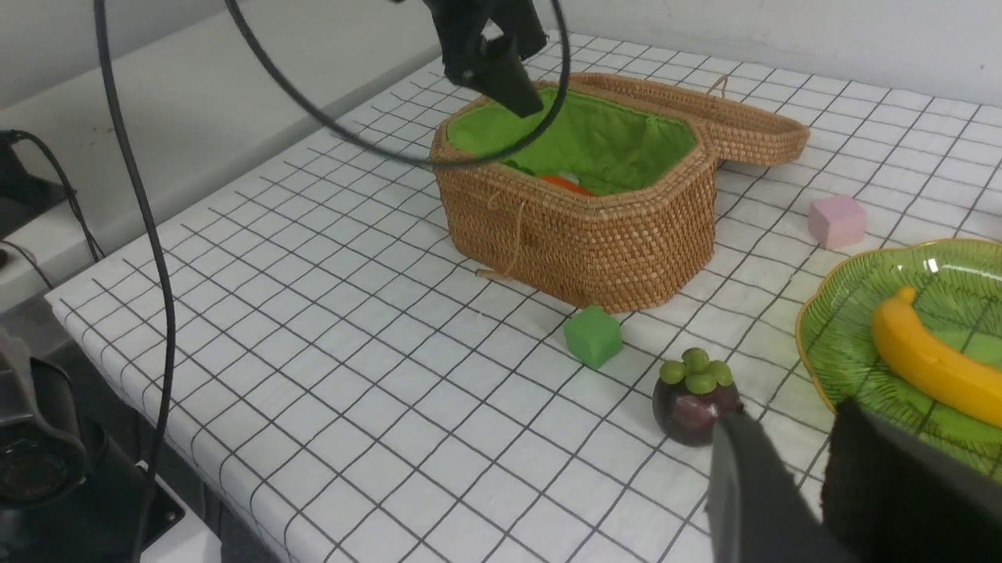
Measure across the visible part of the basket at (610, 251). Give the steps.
Physical size: about 21.9 cm
Edge pixels: (483, 166), (713, 233)
Apparent size = sqrt((713 - 483)^2 + (233 - 166)^2) = 240 px
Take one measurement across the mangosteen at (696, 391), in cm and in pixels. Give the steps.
Physical size: about 6.7 cm
Edge pixels: (662, 430), (724, 362)
Apparent size = sqrt((724 - 662)^2 + (430 - 362)^2) = 92 px
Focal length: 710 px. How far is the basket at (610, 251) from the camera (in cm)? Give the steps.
Depth = focal length * physical size / apparent size = 710 * 21.9 / 240 = 64.8 cm
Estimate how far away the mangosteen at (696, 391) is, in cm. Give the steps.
Depth = focal length * physical size / apparent size = 710 * 6.7 / 92 = 51.7 cm
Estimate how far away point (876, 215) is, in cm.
68.8
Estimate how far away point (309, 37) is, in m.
1.35
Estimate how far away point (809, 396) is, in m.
0.55
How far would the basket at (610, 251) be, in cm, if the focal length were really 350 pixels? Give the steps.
Depth = focal length * physical size / apparent size = 350 * 21.9 / 240 = 31.9 cm
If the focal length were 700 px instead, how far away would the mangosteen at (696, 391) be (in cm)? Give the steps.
Depth = focal length * physical size / apparent size = 700 * 6.7 / 92 = 51.0 cm
